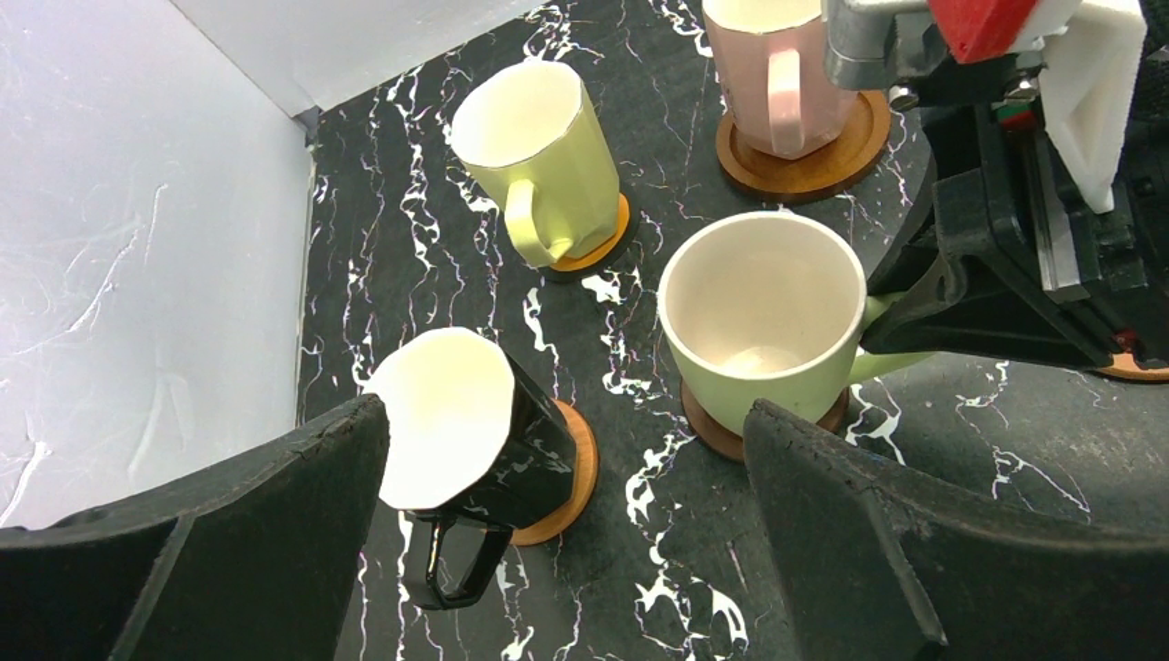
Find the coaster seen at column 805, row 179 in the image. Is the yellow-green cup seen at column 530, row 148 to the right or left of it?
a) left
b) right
a) left
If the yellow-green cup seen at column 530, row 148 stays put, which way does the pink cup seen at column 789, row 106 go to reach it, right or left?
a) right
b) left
b) left
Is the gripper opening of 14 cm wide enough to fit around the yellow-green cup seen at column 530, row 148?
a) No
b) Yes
b) Yes
